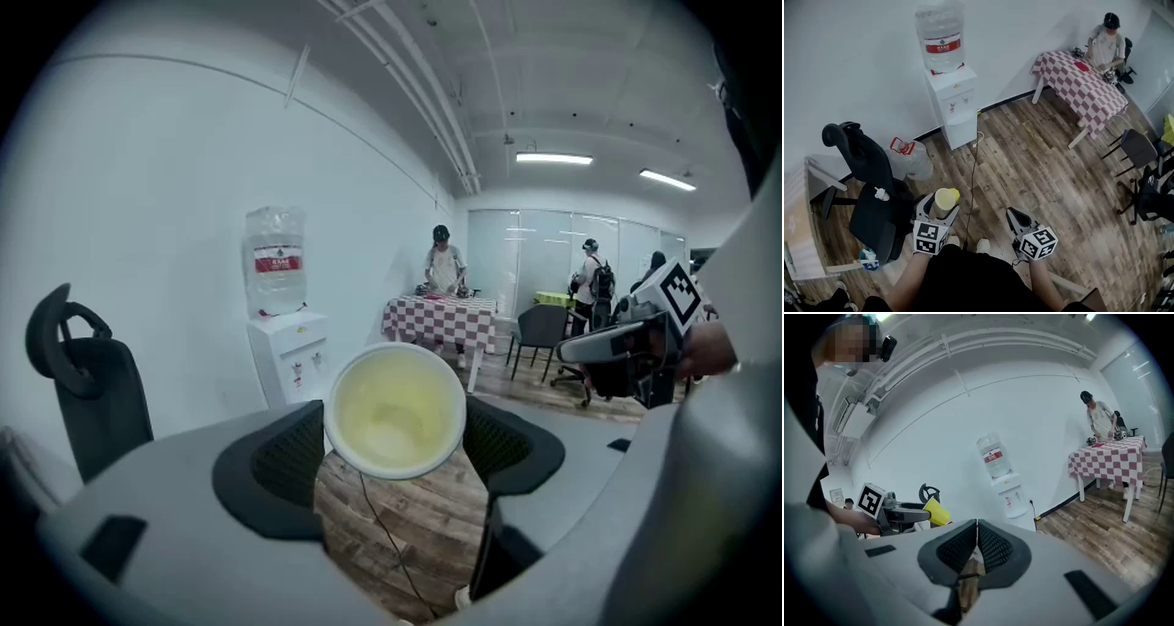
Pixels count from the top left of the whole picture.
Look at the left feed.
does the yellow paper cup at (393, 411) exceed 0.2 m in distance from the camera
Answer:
No
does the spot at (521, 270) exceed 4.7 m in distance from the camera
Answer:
No
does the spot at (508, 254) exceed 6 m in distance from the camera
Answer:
No
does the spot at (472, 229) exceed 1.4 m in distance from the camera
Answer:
Yes
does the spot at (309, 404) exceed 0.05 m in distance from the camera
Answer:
Yes
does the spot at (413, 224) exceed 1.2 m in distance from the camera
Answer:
Yes
